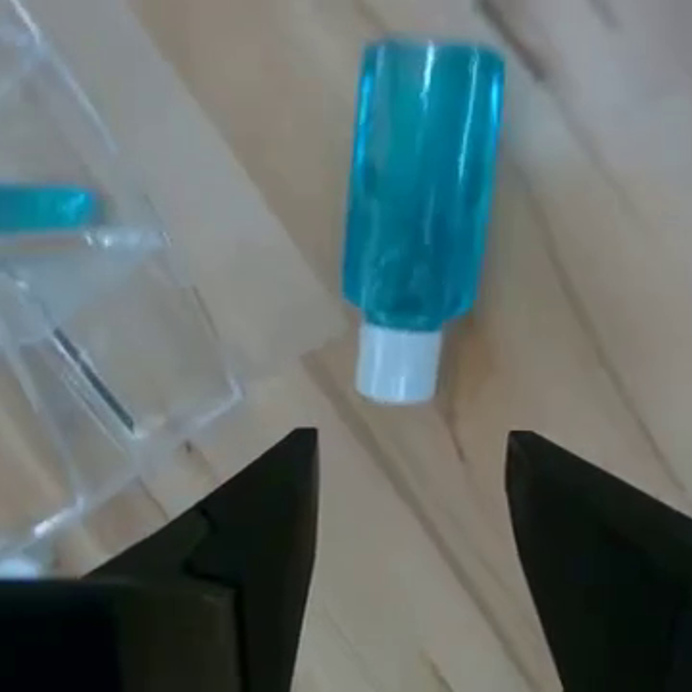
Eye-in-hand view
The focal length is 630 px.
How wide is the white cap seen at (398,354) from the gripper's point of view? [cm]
2.1

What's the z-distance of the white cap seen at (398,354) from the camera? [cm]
16.3

